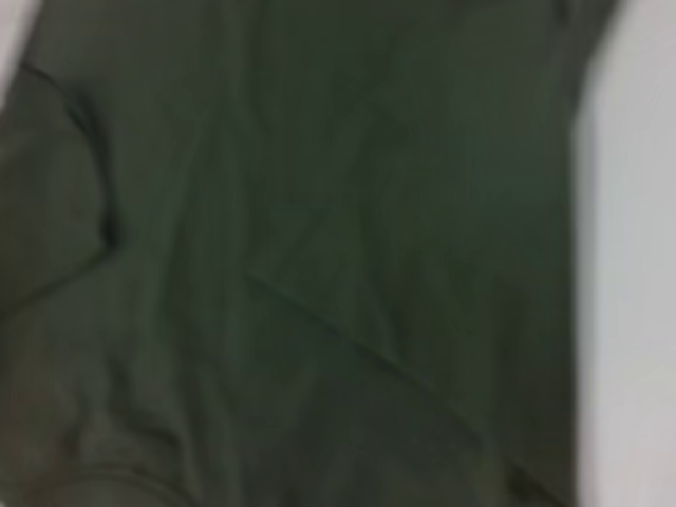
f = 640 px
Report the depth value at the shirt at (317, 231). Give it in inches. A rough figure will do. Around 14 in.
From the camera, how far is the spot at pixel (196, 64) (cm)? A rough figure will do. Around 46 cm.
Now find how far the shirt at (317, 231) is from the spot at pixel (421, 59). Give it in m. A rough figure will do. Around 0.11 m.
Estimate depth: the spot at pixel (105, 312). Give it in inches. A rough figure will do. Around 16 in.
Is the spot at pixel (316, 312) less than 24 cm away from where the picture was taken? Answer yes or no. No.
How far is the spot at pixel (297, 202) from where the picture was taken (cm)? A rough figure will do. Around 37 cm.
